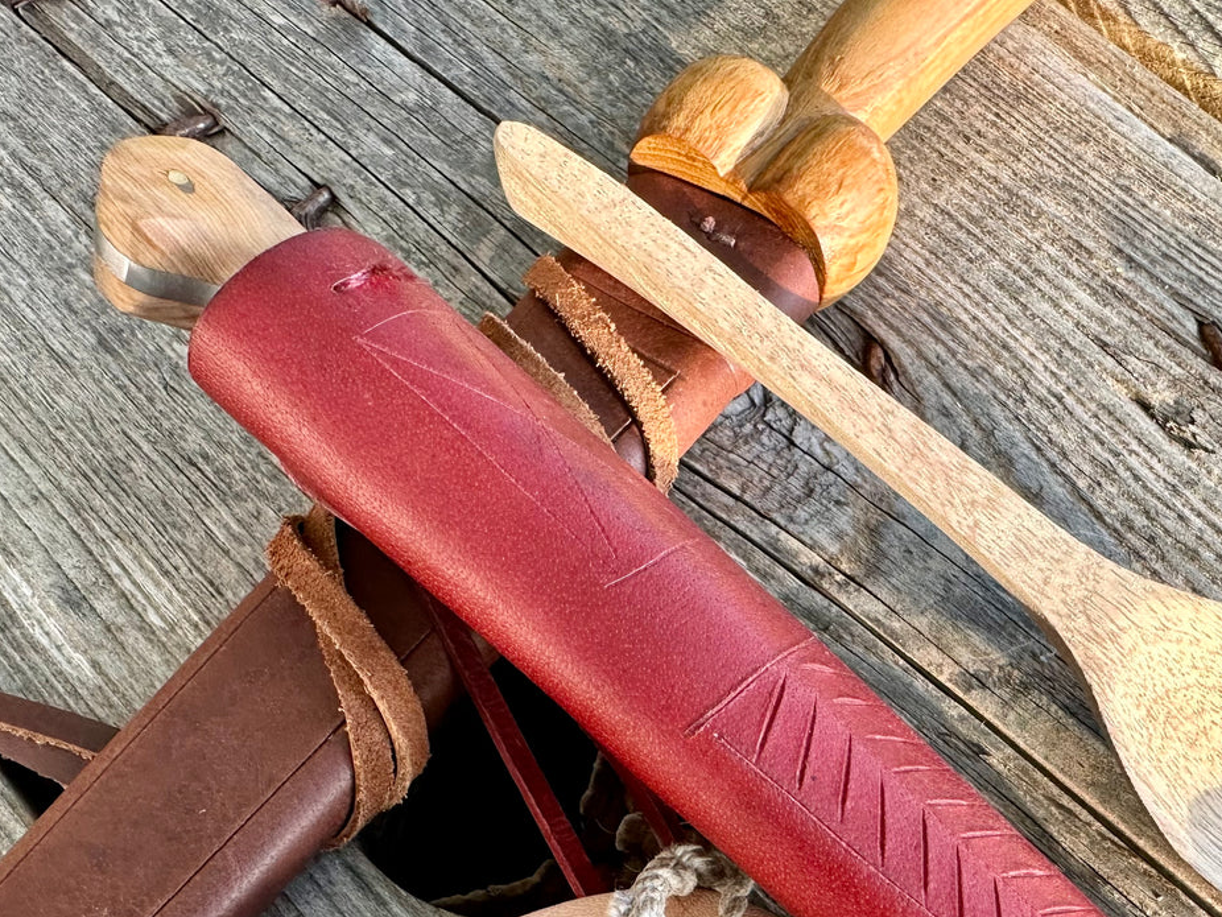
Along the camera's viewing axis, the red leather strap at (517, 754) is 26.9 cm out.
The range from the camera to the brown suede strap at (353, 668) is 26.6 cm.
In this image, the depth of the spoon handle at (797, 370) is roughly 28.2 cm.
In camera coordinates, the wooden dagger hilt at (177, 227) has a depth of 27.1 cm.
